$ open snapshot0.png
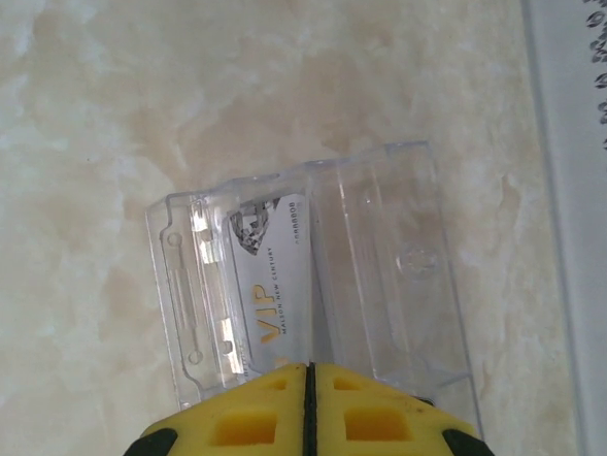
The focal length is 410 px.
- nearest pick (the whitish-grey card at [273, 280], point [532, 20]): The whitish-grey card at [273, 280].
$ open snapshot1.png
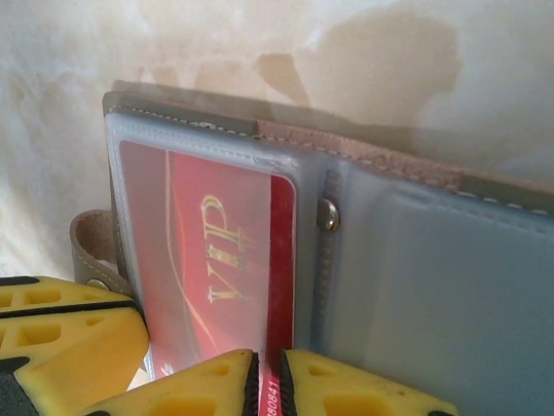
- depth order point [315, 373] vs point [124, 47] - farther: Point [124, 47].
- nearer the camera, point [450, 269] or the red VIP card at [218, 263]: Point [450, 269].
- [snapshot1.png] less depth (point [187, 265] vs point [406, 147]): Point [406, 147].
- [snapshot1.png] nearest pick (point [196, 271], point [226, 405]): Point [226, 405].
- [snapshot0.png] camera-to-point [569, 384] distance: 0.36 m.
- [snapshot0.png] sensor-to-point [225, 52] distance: 0.24 m.
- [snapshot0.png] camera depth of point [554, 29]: 0.40 m.
